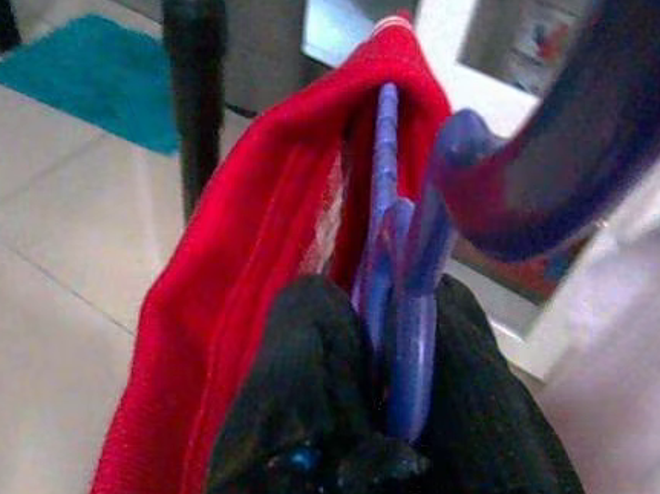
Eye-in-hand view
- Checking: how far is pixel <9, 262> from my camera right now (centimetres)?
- 100.6 cm
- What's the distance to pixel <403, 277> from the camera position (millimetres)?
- 68 mm
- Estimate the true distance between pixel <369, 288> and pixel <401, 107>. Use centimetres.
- 7.8 cm
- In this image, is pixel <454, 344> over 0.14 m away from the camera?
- No
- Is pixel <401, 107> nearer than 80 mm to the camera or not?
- No
